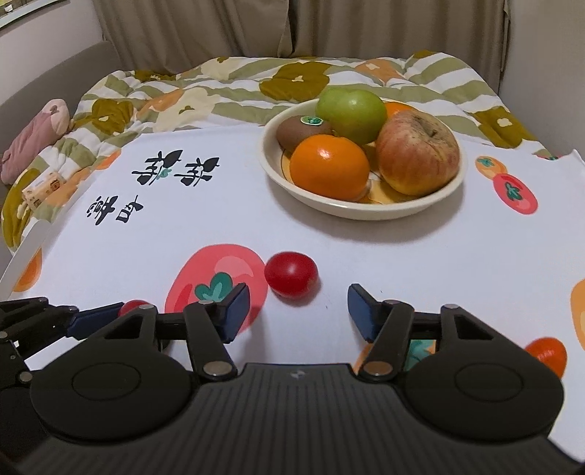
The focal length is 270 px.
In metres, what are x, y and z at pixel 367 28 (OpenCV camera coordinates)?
(0.330, -0.907, 0.992)

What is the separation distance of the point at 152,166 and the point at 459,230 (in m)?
0.350

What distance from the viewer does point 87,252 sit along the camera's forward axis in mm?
225

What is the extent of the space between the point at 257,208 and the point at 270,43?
111.1cm

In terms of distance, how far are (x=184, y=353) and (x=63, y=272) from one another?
0.193m

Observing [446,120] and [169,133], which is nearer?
[169,133]

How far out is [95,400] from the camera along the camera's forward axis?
3.4 cm

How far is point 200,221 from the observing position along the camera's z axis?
23.6 cm

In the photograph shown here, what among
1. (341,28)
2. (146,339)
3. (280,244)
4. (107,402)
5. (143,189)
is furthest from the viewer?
(341,28)

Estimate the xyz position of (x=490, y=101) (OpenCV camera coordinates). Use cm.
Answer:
(65.5, -41.4, 67.4)

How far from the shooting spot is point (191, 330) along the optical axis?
0.076 meters

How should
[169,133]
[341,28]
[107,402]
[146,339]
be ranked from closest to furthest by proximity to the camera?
[107,402] < [146,339] < [169,133] < [341,28]

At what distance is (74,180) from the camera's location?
674mm

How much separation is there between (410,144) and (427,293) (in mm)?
106

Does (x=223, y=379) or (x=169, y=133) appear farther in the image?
(x=169, y=133)

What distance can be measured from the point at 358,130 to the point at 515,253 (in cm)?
17.5

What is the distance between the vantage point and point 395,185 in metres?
0.206

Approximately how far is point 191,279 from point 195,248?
30mm

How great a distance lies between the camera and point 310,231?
0.709 feet

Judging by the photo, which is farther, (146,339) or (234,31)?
(234,31)

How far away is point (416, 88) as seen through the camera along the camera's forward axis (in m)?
0.692

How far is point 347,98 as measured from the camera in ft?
0.726

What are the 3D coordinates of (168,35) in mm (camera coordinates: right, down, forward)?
(-703, -1044, 1118)
